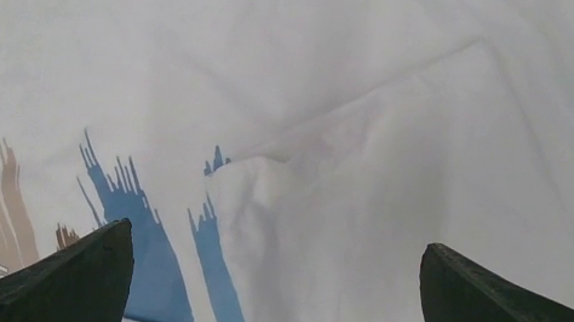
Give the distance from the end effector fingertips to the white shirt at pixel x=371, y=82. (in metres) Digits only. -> 0.138
